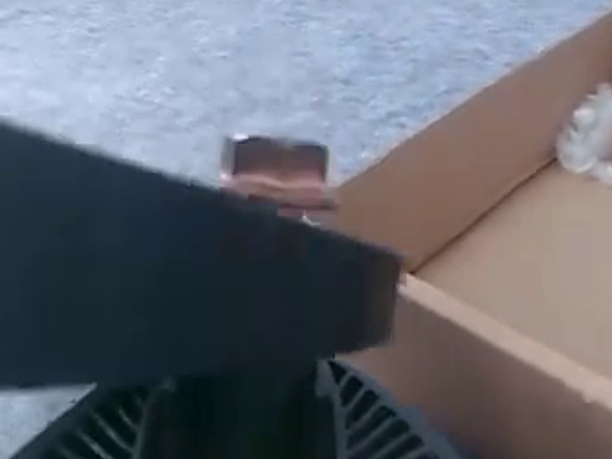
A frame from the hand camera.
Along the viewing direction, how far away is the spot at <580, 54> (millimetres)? Around 248mm.
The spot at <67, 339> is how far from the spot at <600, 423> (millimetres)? Around 92mm.
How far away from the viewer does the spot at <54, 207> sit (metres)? Around 0.071m.
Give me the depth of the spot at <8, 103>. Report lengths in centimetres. Around 38.9cm.
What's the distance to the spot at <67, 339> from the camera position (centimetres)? Around 7.5cm.
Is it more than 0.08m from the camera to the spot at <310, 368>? Yes.
